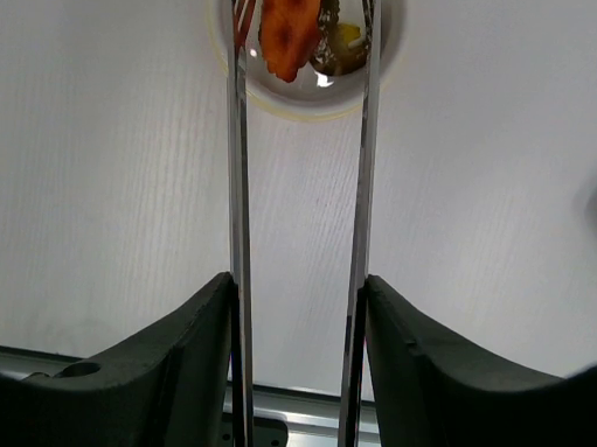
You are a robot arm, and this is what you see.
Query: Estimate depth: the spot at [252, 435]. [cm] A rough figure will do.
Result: 37 centimetres.
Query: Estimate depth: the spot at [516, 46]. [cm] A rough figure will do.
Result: 31 centimetres.
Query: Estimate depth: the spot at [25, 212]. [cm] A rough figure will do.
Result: 31 centimetres.
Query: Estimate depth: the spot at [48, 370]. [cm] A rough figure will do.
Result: 34 centimetres.
